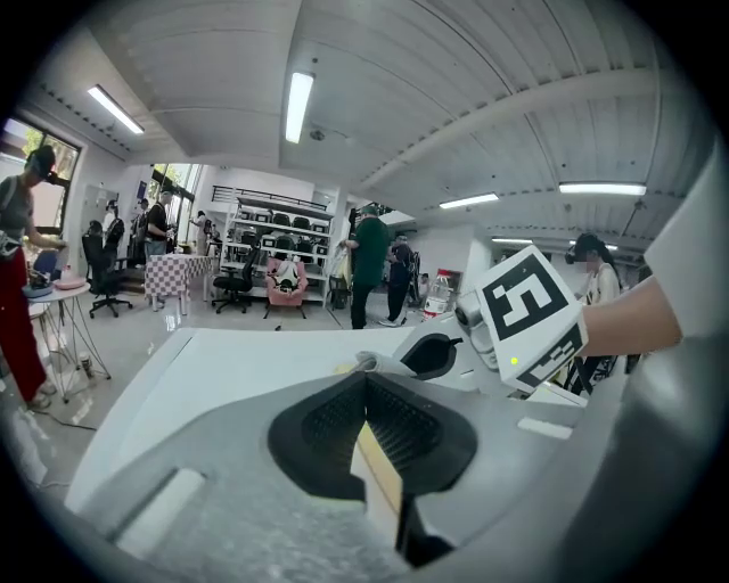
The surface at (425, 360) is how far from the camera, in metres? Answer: About 0.19 meters
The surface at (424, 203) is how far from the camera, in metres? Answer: About 4.27 meters
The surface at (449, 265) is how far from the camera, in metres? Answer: About 5.11 meters
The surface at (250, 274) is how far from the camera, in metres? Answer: About 2.46 meters
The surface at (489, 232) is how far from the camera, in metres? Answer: About 4.84 meters
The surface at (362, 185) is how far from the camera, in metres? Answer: About 3.79 meters
